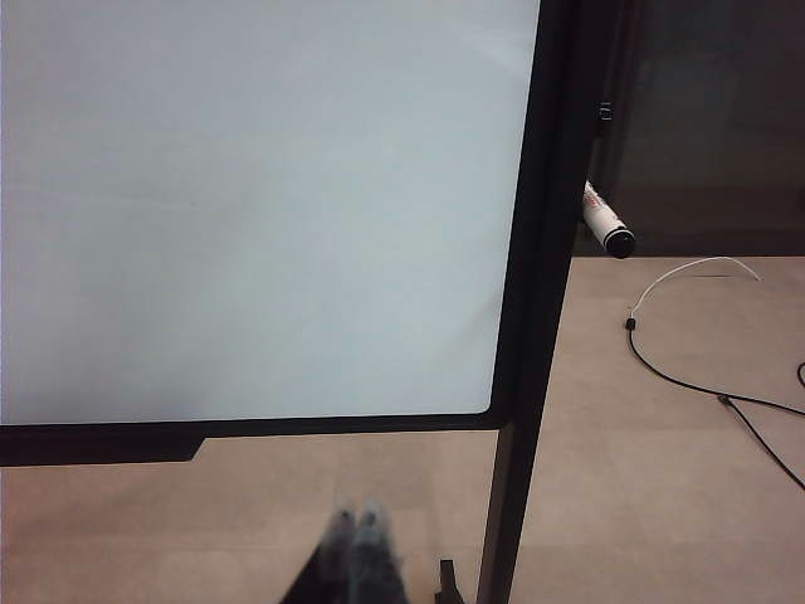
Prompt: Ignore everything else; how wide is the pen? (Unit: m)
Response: Close to 0.016 metres.

